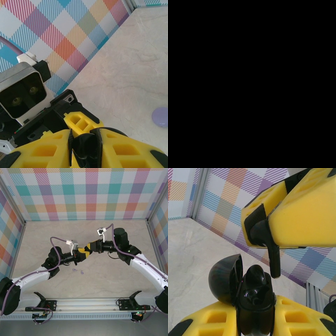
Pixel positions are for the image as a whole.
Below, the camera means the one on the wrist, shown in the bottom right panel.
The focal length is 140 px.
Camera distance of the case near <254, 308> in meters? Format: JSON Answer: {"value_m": 0.067}
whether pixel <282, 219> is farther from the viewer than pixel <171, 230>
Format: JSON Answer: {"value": false}
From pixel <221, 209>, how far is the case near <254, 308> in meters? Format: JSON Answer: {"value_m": 0.760}
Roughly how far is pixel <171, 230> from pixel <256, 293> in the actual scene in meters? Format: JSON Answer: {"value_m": 0.614}
